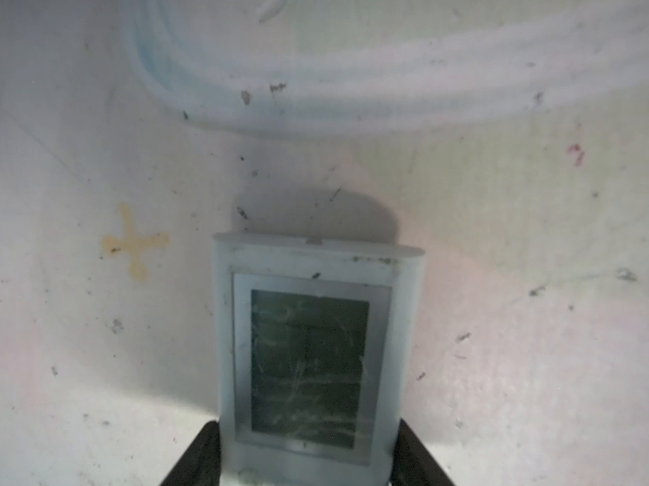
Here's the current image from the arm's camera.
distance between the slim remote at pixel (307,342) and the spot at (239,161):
5.1 centimeters
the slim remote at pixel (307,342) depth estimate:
7.2 centimeters
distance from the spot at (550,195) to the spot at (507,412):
6.2 centimeters
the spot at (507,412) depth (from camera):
9.1 centimeters
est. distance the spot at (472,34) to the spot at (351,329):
7.2 centimeters
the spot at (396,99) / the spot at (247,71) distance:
4.0 centimeters
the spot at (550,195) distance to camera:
7.9 centimeters
